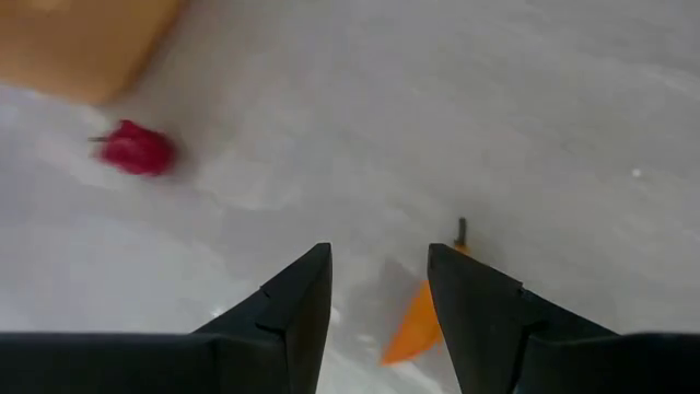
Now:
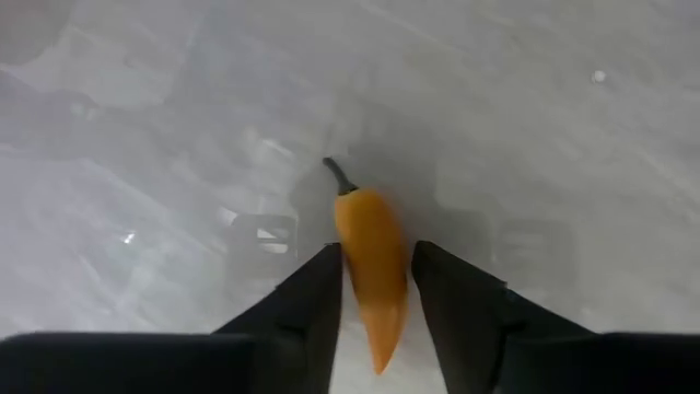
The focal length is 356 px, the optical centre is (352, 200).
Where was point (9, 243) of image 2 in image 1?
[203, 296]
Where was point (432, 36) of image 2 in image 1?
[495, 162]
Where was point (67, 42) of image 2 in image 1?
[256, 169]
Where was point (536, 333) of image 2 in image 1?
on the gripper
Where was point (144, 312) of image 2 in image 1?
hidden
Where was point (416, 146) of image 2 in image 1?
[486, 238]
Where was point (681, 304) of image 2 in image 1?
out of view
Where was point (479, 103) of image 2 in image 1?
[533, 207]
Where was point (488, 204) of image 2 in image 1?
[546, 283]
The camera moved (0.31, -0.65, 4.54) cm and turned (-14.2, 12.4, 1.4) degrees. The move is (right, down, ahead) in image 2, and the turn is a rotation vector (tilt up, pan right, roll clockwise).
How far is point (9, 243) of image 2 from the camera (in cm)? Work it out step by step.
Same point in image 1: (203, 296)
Lens distortion: small
Without the rotation = (203, 296) rotated by (14.2, -12.4, -1.4) degrees = (111, 216)
Shift in x = 111 − 9 = 102 px
Pixels from centre = 111 − 352 = -241 px
Depth = (focal length × move right − pixels from centre × move ahead) / shift = (356 × 0.31 − (-241) × 4.54) / 102 = (110.36 − (-1094.14)) / 102 = 1204.5 / 102 = 11.8 cm
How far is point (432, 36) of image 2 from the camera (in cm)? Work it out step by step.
Same point in image 1: (495, 162)
Lens distortion: small
Without the rotation = (495, 162) rotated by (14.2, -12.4, -1.4) degrees = (415, 71)
Shift in y = 71 − 36 = 35 px
Pixels from centre = 71 − 200 = -129 px
Depth = (focal length × move down − pixels from centre × move ahead) / shift = (356 × (-0.65) − (-129) × 4.54) / 35 = (-231.4 − (-585.66)) / 35 = 354.26 / 35 = 10.1 cm
